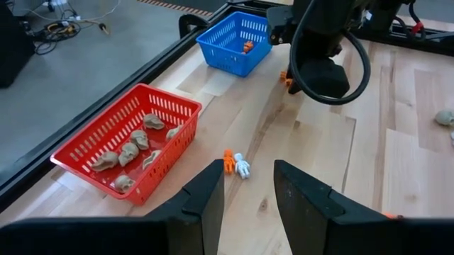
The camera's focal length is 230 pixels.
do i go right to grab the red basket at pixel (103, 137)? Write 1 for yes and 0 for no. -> 0
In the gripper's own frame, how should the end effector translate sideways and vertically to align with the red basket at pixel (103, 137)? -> Go 0.179 metres left and 0.058 metres down.
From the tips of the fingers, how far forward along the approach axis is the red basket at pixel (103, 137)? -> 0.186 metres in the pointing direction.
